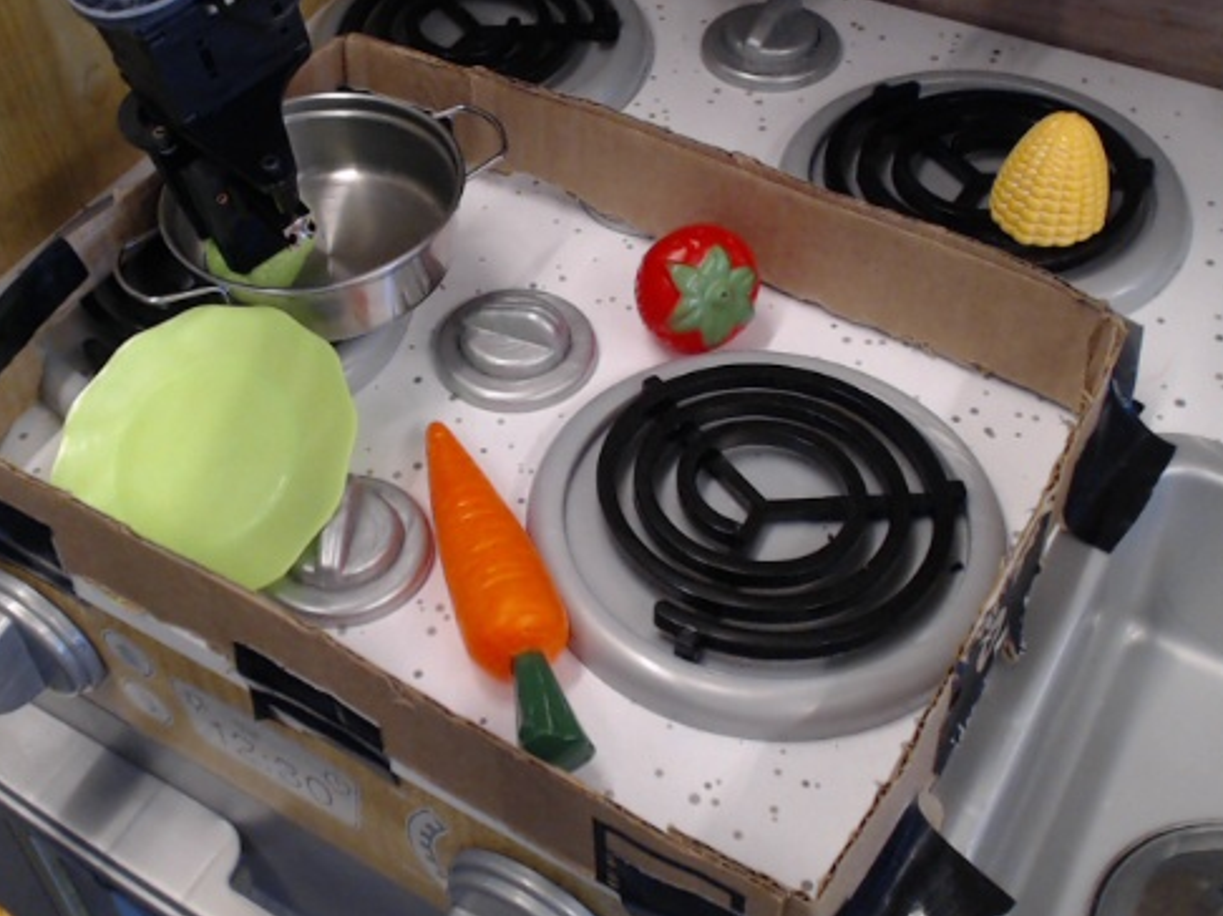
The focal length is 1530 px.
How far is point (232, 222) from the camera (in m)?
0.449
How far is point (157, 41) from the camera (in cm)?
40.8
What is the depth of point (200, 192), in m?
0.442
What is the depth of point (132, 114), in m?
0.460
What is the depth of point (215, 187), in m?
0.436
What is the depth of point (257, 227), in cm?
47.0
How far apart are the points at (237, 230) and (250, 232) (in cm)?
1.7
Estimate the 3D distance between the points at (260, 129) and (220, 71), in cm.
2.1
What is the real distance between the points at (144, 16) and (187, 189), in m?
0.092
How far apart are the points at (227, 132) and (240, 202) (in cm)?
2.7
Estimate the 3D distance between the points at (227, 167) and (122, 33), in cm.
4.7
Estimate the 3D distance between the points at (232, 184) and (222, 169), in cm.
0.5
